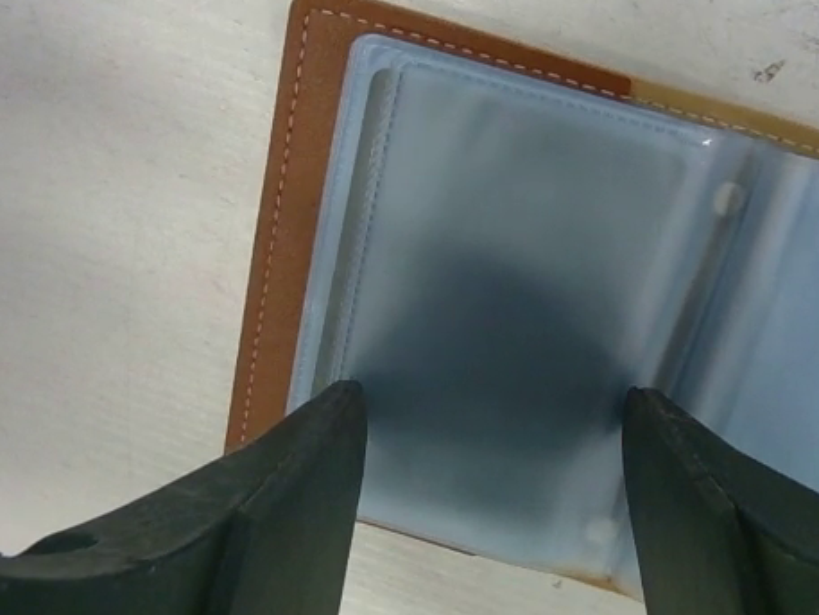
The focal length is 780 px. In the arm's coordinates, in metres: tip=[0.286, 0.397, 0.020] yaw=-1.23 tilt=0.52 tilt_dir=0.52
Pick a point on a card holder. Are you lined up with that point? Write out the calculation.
Card holder: at (558, 241)
Going straight down, the gripper lands at: (492, 391)
Offset right in the image ~ 0.012 m
Offset up in the image ~ 0.032 m
Image right, in the arm's axes = (cos(yaw), sin(yaw)) = (cos(-1.23), sin(-1.23)) = (0.334, -0.942)
Image up, in the arm's axes = (-sin(yaw), cos(yaw)) = (0.942, 0.334)
Move = offset right * image right + offset up * image up = 0.012 * (0.334, -0.942) + 0.032 * (0.942, 0.334) = (0.034, -0.001) m
Goal = tip + move = (0.286, 0.397) + (0.034, -0.001) = (0.320, 0.396) m
Length of the move = sqrt(0.034**2 + (-0.001)**2) = 0.034 m
Lined up (within 0.02 m)? 0.034 >= 0.02, so no
